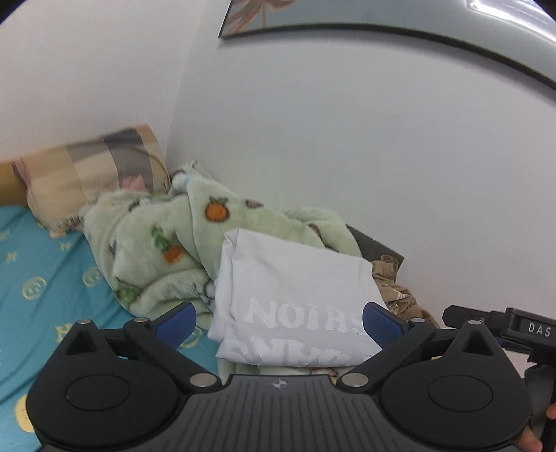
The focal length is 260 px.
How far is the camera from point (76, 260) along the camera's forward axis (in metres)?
0.571

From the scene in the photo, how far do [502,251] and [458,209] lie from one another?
0.128 m

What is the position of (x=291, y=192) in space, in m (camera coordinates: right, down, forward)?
(0.028, -0.135, 0.713)

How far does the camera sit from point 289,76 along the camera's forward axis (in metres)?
0.646

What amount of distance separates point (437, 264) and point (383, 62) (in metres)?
0.473

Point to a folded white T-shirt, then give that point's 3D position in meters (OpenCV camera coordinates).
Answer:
[292, 298], at (0.016, 0.082, 0.364)

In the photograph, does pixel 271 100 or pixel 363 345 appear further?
pixel 271 100

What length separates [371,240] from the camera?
561 millimetres

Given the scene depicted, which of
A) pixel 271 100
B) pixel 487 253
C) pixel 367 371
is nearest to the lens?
pixel 367 371

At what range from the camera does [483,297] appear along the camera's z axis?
402mm

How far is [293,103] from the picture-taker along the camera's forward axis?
654 millimetres

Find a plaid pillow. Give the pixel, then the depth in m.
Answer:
[90,170], 0.746 m

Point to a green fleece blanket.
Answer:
(156, 250)

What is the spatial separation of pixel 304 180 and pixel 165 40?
100.9 centimetres

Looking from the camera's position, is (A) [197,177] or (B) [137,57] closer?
(A) [197,177]

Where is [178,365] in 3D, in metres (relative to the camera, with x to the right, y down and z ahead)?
(-0.030, 0.036, 0.066)

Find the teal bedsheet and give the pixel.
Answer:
(41, 284)

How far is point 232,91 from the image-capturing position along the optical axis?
81.3 centimetres

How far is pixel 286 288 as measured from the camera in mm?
374

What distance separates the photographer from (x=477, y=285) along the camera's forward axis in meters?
0.412

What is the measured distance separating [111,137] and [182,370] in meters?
1.124
